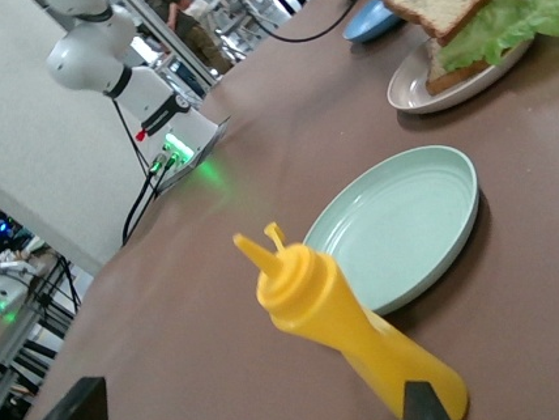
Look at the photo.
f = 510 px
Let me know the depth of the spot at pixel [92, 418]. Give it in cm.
14.1 centimetres

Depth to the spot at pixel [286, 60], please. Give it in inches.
51.7 inches

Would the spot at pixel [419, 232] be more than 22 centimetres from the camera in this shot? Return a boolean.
true

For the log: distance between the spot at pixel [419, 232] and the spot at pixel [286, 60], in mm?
969 millimetres

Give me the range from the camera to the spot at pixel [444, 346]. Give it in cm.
34.4 centimetres

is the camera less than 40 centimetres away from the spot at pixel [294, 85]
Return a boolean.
false

